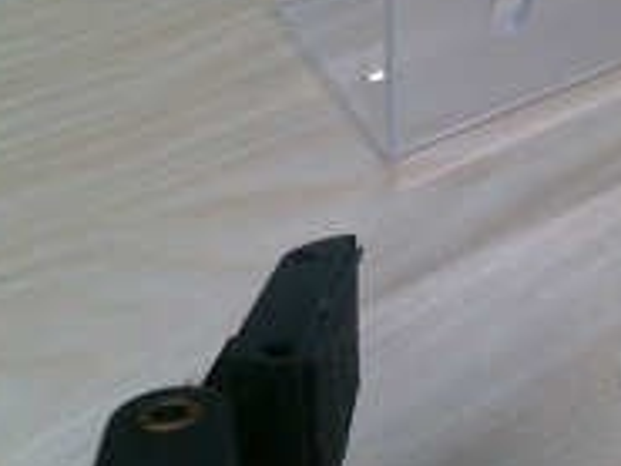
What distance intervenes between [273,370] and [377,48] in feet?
0.43

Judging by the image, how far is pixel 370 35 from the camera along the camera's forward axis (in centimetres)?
19.5

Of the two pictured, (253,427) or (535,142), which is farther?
(535,142)

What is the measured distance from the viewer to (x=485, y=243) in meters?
0.16

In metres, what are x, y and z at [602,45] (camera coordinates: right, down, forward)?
(0.071, -0.046, 0.172)

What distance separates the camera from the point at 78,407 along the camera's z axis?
14.2 cm

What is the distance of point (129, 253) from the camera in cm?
16.2

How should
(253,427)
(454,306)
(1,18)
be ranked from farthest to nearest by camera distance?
1. (1,18)
2. (454,306)
3. (253,427)

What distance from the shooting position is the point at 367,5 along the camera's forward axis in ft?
0.66

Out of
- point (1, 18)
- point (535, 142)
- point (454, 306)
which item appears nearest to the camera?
point (454, 306)

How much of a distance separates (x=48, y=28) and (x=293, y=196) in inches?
3.31

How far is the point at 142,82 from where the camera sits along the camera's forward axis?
19.2cm

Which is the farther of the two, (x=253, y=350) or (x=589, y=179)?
(x=589, y=179)

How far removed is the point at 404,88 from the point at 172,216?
57 millimetres

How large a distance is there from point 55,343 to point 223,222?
41mm

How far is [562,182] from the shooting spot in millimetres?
164

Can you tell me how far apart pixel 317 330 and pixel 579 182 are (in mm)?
103

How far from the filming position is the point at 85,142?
0.594 ft

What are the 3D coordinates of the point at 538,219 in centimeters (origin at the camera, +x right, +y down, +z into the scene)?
(5.1, -0.3, 15.8)

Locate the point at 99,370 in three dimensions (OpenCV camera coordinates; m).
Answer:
(-0.039, 0.026, 0.146)

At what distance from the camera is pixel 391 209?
16.3 centimetres

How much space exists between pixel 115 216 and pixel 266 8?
0.07 metres
